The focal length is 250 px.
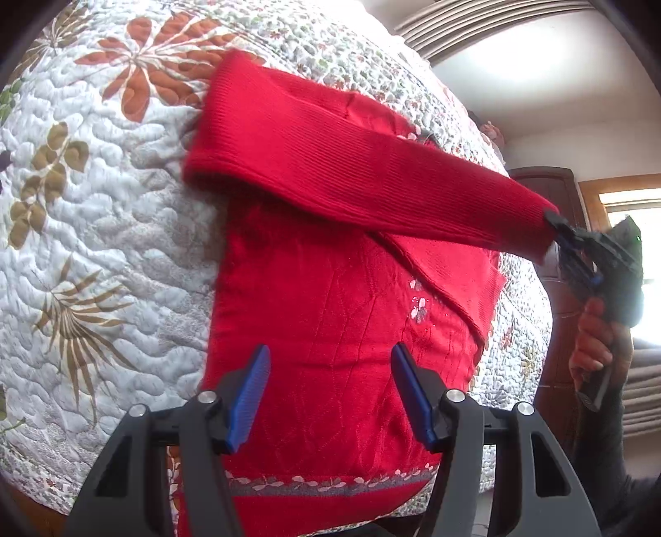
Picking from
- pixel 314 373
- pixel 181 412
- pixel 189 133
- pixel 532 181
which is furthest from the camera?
pixel 532 181

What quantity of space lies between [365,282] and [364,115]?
0.636 feet

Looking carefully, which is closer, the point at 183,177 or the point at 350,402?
the point at 183,177

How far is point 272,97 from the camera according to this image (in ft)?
0.52

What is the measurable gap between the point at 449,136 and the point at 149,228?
1.354 ft

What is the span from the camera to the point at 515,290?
0.52m

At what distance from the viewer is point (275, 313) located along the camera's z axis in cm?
18.8

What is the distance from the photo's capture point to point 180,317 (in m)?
0.15

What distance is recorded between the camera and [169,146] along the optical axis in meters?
0.14

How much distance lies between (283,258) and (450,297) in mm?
231

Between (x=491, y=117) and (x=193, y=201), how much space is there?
2.16m

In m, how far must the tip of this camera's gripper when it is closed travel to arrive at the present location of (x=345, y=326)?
0.09

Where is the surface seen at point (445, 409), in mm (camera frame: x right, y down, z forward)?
(39, 45, 72)

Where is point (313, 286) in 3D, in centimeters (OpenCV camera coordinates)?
(-1.5, 0.5, 20.5)

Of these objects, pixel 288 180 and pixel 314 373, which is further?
pixel 314 373

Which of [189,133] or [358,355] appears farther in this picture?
[358,355]

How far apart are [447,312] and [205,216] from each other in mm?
304

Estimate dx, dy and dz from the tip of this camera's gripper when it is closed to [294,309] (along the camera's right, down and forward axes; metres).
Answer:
(-0.029, -0.012, 0.065)

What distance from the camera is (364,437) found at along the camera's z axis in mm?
229

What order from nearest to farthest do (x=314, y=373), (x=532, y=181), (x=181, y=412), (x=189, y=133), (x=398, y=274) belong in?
(x=181, y=412) → (x=189, y=133) → (x=314, y=373) → (x=398, y=274) → (x=532, y=181)

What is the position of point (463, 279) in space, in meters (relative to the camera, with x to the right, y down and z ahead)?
(0.193, -0.001, 0.336)

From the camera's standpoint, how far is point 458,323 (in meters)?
0.33

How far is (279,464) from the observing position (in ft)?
0.60

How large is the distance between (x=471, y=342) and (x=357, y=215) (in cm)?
31.7

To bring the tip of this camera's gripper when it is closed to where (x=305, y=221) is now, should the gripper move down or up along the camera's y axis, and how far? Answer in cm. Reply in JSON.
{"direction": "up", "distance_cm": 8.2}

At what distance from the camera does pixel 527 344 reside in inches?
21.73

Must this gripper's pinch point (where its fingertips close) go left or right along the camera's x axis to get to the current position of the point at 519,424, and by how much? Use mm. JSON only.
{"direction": "right", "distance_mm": 63}
